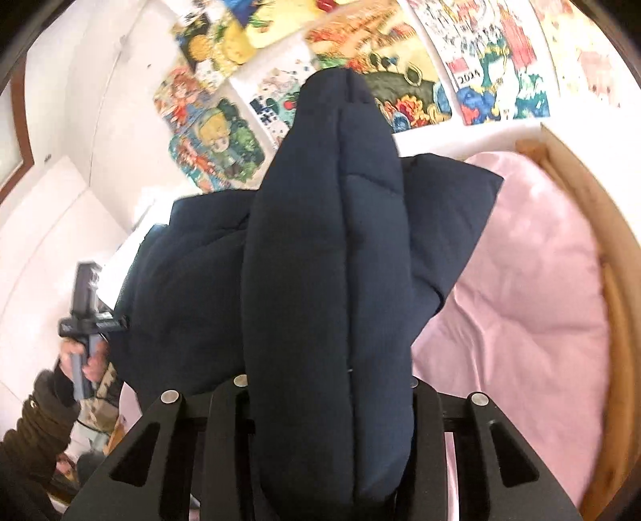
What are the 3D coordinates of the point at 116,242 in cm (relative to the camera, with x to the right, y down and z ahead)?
(-168.4, -20.6, 148.4)

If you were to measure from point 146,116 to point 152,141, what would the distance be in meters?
0.145

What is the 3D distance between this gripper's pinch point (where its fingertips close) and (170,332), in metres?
0.098

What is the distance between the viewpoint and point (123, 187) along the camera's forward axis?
4.279 feet

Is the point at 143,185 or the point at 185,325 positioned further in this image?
the point at 143,185

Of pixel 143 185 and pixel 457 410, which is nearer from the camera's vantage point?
pixel 457 410

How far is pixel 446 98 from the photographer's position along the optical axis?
18.37 inches

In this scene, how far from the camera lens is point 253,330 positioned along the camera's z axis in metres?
0.071

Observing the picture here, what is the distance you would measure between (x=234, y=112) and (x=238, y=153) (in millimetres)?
178

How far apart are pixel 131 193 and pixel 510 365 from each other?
2.084m

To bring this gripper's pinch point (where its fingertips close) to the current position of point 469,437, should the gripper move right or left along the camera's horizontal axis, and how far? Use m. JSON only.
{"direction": "right", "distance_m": 0.042}

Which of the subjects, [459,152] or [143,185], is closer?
[459,152]

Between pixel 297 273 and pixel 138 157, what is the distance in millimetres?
1542

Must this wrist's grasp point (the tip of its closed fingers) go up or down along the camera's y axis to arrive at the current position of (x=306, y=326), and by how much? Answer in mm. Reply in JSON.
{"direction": "up", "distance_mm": 21}

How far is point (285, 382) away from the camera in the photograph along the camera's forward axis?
2.43 inches

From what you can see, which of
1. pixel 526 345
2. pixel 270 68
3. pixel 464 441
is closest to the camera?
pixel 464 441

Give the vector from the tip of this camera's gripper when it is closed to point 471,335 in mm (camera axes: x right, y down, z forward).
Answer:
(192, 52, 151)

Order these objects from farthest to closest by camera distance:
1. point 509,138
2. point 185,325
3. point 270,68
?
point 270,68, point 509,138, point 185,325

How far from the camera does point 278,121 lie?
68.6cm

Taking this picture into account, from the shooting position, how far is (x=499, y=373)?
235 millimetres

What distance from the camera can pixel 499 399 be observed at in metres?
0.214

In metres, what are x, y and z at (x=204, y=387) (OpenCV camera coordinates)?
(-0.061, 0.060, 0.104)

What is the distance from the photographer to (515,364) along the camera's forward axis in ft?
0.780

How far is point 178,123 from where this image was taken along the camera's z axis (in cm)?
77.5

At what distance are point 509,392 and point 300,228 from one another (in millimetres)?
321

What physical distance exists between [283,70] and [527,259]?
73.9 cm

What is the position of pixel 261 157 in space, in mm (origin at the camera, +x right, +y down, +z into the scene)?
(-232, -404, 829)
